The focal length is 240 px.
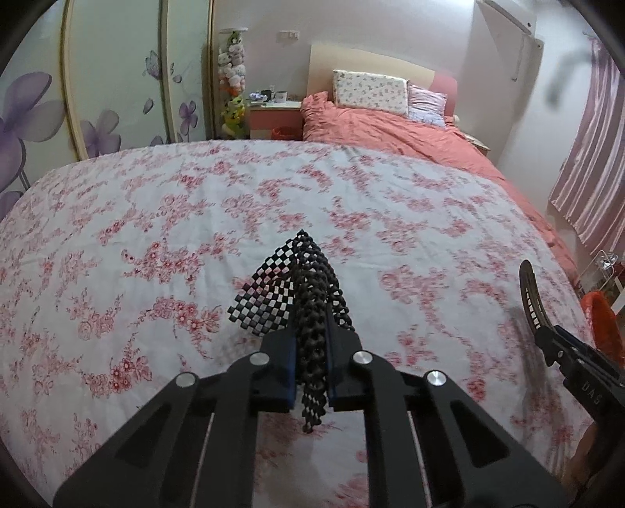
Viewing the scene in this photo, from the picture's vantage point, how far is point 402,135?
132.4 cm

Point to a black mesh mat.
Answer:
(301,297)

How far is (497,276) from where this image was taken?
0.655 feet

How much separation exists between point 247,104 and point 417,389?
2.096 m

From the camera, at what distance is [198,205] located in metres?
0.226

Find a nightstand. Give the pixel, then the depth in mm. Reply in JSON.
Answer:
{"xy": [275, 113], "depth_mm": 1627}

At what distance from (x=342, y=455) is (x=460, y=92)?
283.2 centimetres

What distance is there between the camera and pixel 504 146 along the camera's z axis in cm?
207.3

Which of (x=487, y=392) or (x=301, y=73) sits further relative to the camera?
(x=301, y=73)

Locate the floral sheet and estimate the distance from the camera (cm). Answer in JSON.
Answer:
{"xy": [156, 235], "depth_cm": 19.2}

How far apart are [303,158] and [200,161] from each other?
0.485 ft

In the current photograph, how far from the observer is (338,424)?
0.356 ft

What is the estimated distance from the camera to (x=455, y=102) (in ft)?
5.605

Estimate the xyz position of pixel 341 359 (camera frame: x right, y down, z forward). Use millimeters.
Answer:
(10, 35, 76)

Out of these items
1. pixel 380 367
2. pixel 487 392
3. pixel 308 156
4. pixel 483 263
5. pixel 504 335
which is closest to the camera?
pixel 380 367

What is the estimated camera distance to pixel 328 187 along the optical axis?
0.268 m

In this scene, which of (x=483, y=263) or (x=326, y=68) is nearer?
(x=483, y=263)

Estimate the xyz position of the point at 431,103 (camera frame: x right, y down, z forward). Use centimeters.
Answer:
(109.8, -138.7, 167.2)

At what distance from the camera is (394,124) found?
1468mm
